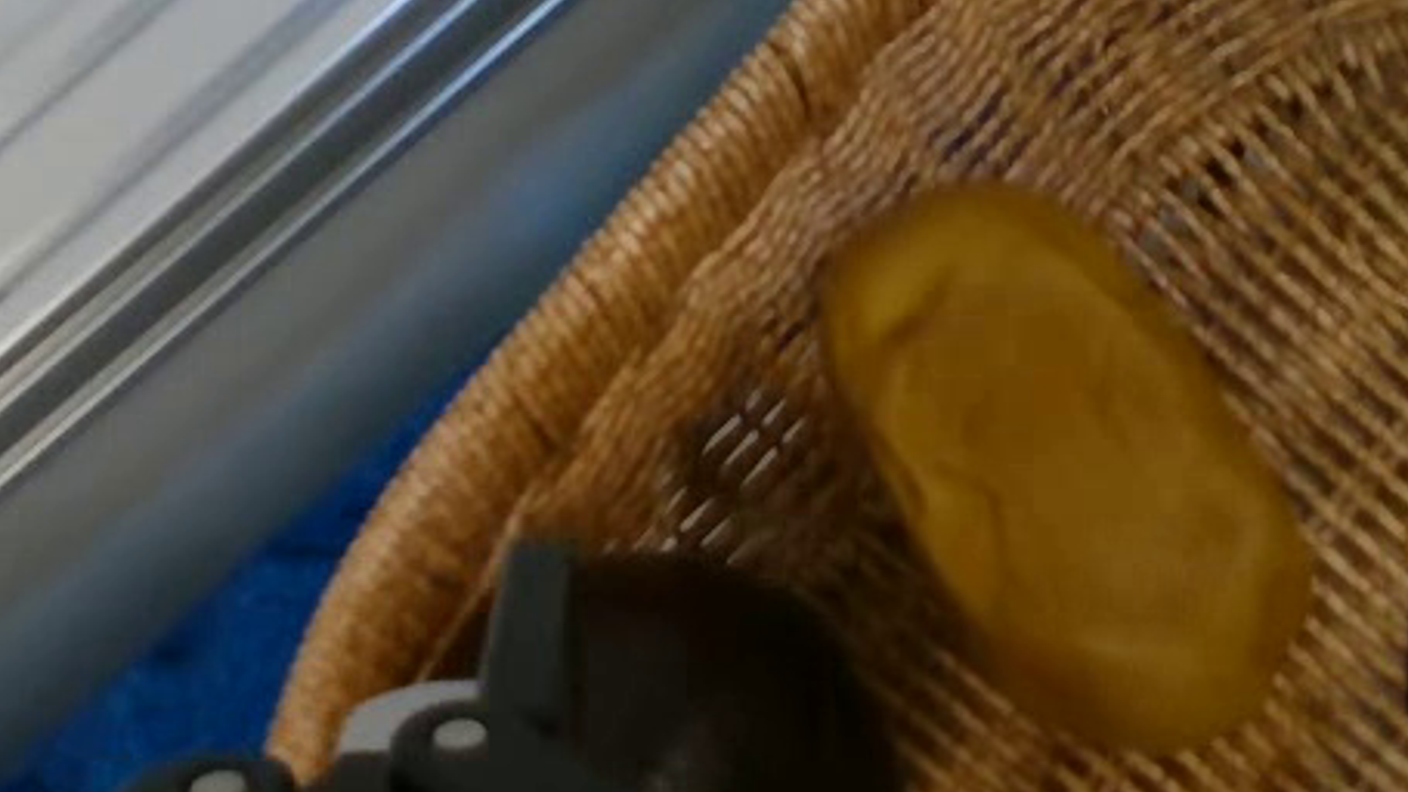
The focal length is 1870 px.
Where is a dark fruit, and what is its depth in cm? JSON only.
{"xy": [731, 685], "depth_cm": 26.2}
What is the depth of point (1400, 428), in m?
0.313
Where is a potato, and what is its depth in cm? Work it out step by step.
Position in the image: (1056, 456)
Opposite edges: (921, 195), (1217, 739)
Apparent span = √((1217 - 921)² + (739 - 195)²) = 619 px
Physical span ≈ 9.0 cm
Depth = focal length · physical span / apparent span = 1870 · 9.0 / 619 = 27.2 cm
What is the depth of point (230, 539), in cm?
60.4
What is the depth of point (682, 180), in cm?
28.4
